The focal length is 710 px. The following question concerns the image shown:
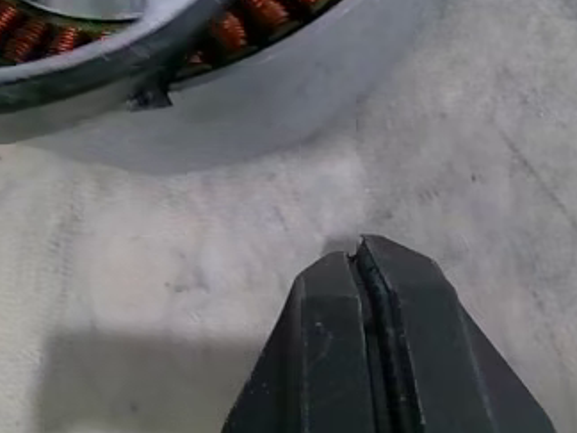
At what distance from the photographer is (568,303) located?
0.326 feet

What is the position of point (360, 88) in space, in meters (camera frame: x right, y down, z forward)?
(0.012, -0.021, 0.112)

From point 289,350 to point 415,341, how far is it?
1.3 cm

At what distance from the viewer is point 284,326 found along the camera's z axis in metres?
0.076

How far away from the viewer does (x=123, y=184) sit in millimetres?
110

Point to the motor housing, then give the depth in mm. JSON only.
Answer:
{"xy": [319, 84], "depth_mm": 104}

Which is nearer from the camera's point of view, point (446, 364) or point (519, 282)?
point (446, 364)

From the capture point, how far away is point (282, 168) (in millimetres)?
109

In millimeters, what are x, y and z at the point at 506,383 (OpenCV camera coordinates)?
(21, 16, 66)

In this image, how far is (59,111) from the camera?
0.234 feet

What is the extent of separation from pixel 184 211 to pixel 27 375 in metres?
0.034

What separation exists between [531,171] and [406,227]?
21 mm

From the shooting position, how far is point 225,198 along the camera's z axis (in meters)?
0.107

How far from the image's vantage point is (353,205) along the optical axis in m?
0.106

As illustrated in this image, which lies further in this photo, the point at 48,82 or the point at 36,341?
the point at 36,341

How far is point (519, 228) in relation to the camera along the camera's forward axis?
0.338 feet

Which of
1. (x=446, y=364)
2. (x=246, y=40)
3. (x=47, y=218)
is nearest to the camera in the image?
(x=446, y=364)

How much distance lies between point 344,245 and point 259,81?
0.027 meters
